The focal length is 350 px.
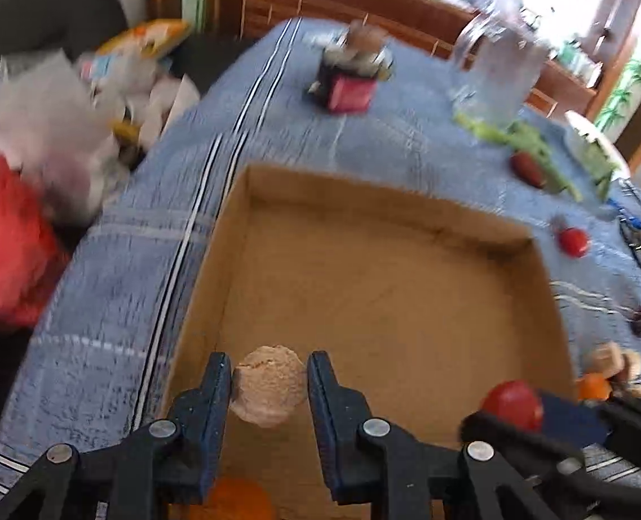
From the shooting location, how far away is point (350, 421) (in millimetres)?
79

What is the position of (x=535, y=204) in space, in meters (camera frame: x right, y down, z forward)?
(0.203, -0.053, 0.277)

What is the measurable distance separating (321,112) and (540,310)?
0.754 feet

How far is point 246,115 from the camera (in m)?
0.254

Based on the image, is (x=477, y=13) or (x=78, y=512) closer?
(x=78, y=512)

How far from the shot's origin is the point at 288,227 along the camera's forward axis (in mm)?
203

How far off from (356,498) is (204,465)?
0.034m

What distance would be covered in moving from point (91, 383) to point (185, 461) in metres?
0.091

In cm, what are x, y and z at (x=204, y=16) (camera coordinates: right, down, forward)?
(-35.2, -82.8, 90.8)

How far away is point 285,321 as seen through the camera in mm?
170

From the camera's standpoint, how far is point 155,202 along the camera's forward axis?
18.5cm

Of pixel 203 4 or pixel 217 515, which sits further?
pixel 203 4

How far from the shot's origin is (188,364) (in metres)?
0.123

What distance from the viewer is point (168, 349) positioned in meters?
0.140

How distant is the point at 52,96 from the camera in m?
0.378

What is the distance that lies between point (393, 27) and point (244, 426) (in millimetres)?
936

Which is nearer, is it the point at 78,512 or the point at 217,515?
the point at 78,512

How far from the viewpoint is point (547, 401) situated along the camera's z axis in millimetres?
113

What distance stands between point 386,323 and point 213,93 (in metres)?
0.237

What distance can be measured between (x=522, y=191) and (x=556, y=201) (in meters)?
0.042

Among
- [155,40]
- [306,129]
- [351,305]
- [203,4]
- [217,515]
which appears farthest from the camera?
[203,4]

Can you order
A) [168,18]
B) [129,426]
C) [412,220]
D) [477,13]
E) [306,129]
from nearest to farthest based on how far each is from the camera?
[129,426]
[412,220]
[306,129]
[477,13]
[168,18]

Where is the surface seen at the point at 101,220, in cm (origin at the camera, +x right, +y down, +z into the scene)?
(-12.5, -2.5, 17.1)
